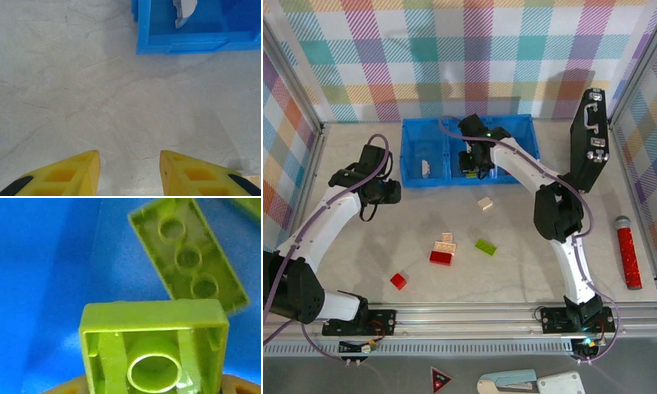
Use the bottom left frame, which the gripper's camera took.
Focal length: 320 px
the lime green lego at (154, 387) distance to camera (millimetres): 80
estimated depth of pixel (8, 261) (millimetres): 112
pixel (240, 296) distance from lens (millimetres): 148
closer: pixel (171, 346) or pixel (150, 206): pixel (171, 346)
